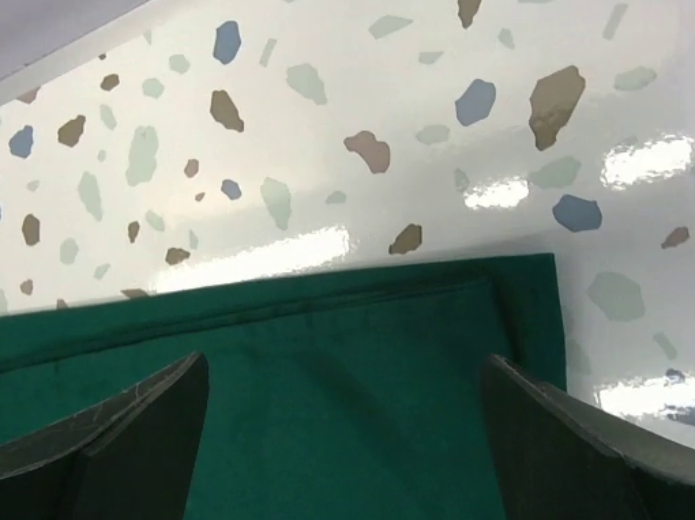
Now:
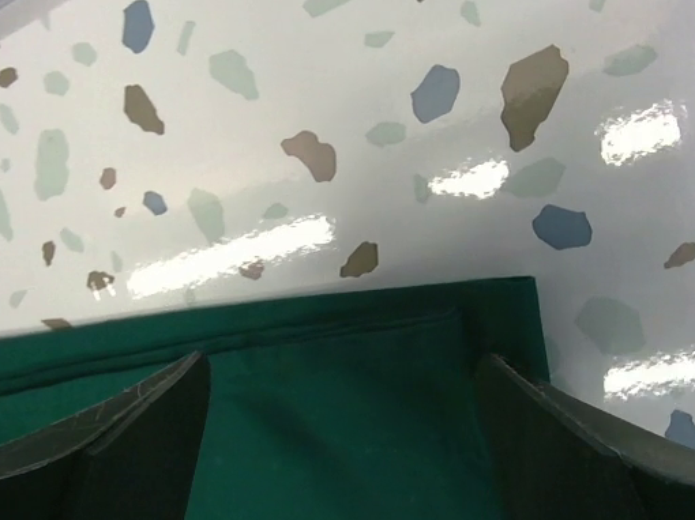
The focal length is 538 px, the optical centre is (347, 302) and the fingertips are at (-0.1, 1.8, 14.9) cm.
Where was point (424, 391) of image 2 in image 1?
[458, 349]
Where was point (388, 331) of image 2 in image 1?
[429, 297]
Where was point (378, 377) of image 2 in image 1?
[419, 337]
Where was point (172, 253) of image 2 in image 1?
[243, 233]
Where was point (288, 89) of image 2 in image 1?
[352, 96]
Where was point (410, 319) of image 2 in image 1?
[448, 287]
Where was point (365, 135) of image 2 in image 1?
[416, 135]
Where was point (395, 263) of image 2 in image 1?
[436, 242]
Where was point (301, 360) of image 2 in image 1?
[353, 322]
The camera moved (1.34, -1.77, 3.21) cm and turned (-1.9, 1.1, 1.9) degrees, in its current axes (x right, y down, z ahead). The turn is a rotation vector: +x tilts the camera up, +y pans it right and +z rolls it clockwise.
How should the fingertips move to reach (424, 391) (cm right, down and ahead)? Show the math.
In image 1: (458, 349)
Lens distortion: small
Without the rotation = (458, 349) rotated by (1.9, -1.1, -1.9) degrees = (448, 327)
Shift in y = 327 - 391 = -64 px
Pixels from centre = 327 - 302 = 25 px
Depth = (focal length * move down - pixels from centre * move ahead) / shift = (538 * (-1.77) - 25 * 3.21) / (-64) = (-952.26 - 80.25) / (-64) = -1032.51 / (-64) = 16.1 cm
Right of the camera = (x - centre x) * depth / focal length = (424 - 347) * 16.1 / 538 = 2.3 cm
Down from the camera = (y - centre y) * depth / focal length = (391 - 302) * 16.1 / 538 = 2.7 cm
Offset = (right, down, depth) - fingertips = (2.3, 2.7, 16.1) - (-0.1, 1.8, 14.9) = (2.4, 0.9, 1.2) cm
Would the fingertips close on that exact spot? maybe
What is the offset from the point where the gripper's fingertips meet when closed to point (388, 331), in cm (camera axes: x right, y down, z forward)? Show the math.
In image 1: (429, 297)
Lens distortion: small
Without the rotation = (429, 297) rotated by (1.9, -1.1, -1.9) degrees = (418, 277)
Shift in y = 277 - 331 = -54 px
Pixels from centre = 277 - 302 = -25 px
Depth = (focal length * move down - pixels from centre * move ahead) / shift = (538 * (-1.77) - (-25) * 3.21) / (-54) = (-952.26 - (-80.25)) / (-54) = -872.01 / (-54) = 16.1 cm
Right of the camera = (x - centre x) * depth / focal length = (388 - 347) * 16.1 / 538 = 1.2 cm
Down from the camera = (y - centre y) * depth / focal length = (331 - 302) * 16.1 / 538 = 0.9 cm
Offset = (right, down, depth) - fingertips = (1.2, 0.9, 16.1) - (-0.1, 1.8, 14.9) = (1.3, -0.9, 1.2) cm
Would the fingertips close on that exact spot? maybe
